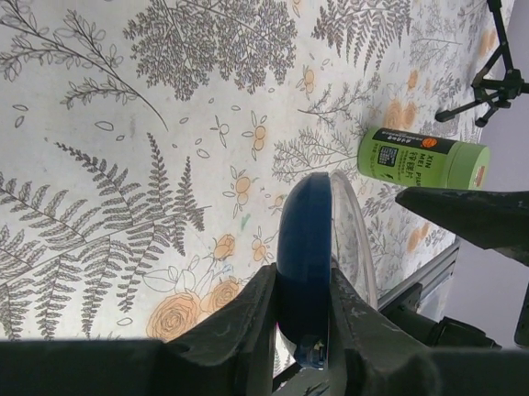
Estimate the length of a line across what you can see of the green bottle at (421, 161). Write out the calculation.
True span ~ 11.4 cm
Endpoints: (358, 151), (486, 172)
Span in the image = sqrt((486 - 358)**2 + (172 - 151)**2) = 130 px
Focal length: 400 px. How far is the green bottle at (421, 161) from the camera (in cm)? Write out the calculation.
Distance from the camera = focal length * true span / span in the image = 400 * 11.4 / 130 = 35.1 cm
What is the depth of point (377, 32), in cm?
34.1
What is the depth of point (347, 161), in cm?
36.4
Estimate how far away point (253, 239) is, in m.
0.29
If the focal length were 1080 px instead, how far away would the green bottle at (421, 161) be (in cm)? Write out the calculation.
Distance from the camera = focal length * true span / span in the image = 1080 * 11.4 / 130 = 94.7 cm
